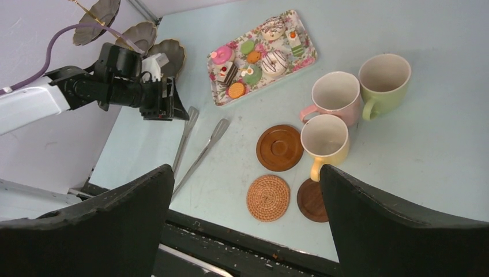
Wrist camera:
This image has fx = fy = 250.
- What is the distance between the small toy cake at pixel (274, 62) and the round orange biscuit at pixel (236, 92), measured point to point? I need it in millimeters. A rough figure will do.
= 126
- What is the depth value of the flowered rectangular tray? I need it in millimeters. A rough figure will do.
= 701
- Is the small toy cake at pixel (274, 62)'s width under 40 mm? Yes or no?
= no
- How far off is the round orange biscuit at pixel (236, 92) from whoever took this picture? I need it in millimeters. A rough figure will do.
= 672
